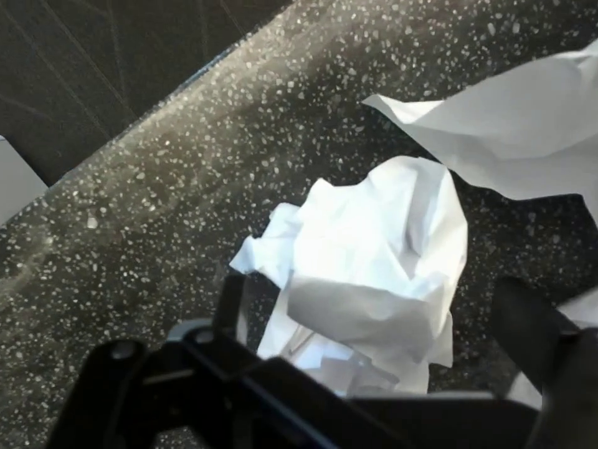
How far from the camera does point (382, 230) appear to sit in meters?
0.179

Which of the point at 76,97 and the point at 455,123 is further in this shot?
the point at 76,97

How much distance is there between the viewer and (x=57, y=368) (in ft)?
0.770

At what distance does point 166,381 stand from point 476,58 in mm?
177

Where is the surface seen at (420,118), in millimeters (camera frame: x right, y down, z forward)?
(49, -43, 187)

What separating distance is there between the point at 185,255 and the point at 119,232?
0.033 metres

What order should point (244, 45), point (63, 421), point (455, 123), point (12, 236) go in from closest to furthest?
point (63, 421) → point (455, 123) → point (244, 45) → point (12, 236)

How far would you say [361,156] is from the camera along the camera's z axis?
0.682ft

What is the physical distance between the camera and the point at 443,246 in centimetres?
17.2

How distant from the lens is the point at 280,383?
0.089 m

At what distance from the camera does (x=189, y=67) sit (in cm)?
100.9

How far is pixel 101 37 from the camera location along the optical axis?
986 mm

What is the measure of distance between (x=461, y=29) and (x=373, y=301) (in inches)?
4.76

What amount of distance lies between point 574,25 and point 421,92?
67 millimetres

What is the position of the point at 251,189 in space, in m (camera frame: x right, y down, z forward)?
(-0.022, -0.016, 0.211)

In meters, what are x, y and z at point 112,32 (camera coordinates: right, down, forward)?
(-0.406, -0.417, 0.985)

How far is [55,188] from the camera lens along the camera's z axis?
0.209m

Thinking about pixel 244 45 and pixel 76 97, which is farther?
pixel 76 97

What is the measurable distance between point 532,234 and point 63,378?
0.246 metres

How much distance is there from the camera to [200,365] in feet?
0.340

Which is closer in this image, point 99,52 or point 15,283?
point 15,283

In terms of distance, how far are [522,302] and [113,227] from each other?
175 mm

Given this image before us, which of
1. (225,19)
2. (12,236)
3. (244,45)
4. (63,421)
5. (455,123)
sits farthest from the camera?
(225,19)
